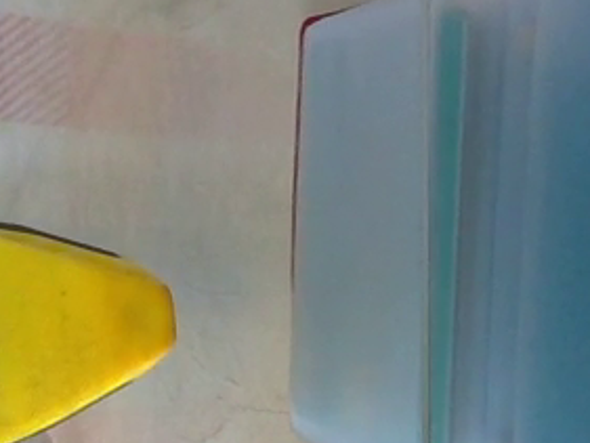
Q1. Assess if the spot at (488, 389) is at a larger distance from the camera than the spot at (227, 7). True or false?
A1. False.

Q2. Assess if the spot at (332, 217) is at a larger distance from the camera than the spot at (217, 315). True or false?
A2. False.

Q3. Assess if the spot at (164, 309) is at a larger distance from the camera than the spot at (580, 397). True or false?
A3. True.

